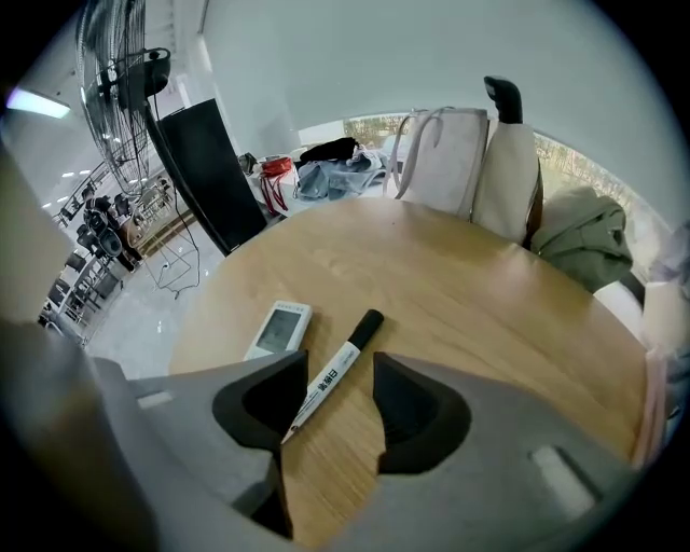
Where along the depth axis is pixel (372, 212), counting from the camera?
29.1 cm
I want to know how far pixel (215, 253) is from the camera.
120.1 cm
What's the depth of the table seen at (453, 292) in this frame?
15.6 cm
Tell me the distance between the camera and the marker seen at (325, 391).
10.8 cm
